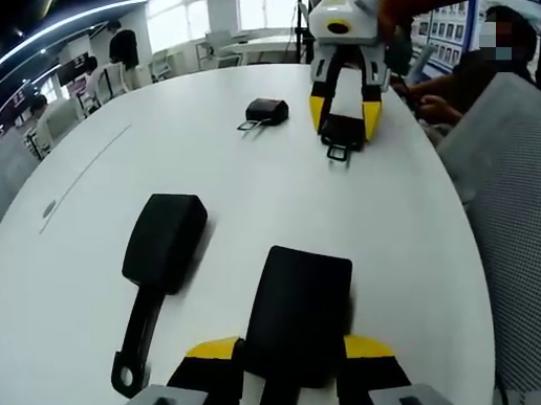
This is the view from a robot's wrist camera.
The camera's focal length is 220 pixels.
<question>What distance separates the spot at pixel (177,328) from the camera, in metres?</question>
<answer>About 0.120 metres.</answer>
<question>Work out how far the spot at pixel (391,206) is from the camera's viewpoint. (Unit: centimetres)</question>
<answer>About 17.6 centimetres.</answer>
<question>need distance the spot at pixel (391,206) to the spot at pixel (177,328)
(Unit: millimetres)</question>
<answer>About 195 millimetres.</answer>
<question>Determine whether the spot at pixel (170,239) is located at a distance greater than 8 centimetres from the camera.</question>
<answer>Yes.</answer>
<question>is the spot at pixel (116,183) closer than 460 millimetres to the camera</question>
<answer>Yes.</answer>
